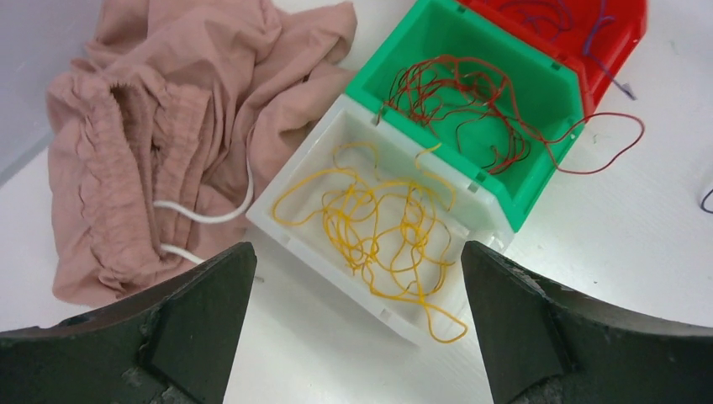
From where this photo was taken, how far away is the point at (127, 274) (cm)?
~27.8 centimetres
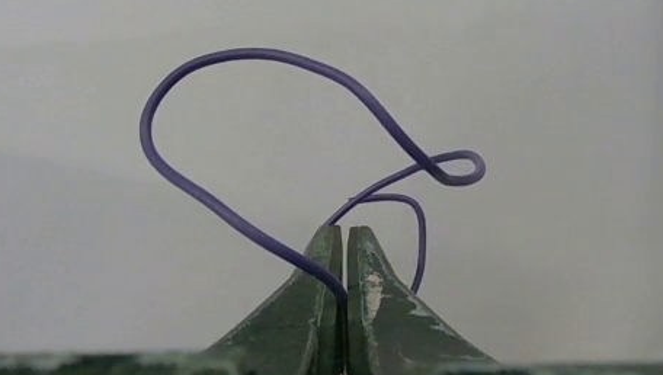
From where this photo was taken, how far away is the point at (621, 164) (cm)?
~74.6 centimetres
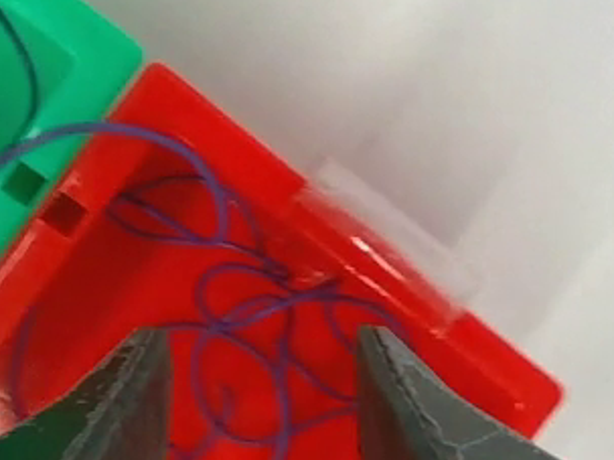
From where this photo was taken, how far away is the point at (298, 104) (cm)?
~25.7 centimetres
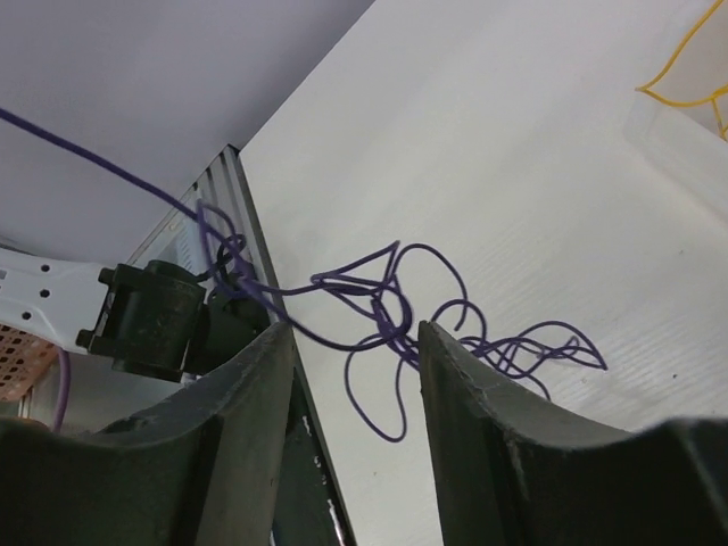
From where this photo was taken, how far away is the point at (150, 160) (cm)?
~64.0 centimetres
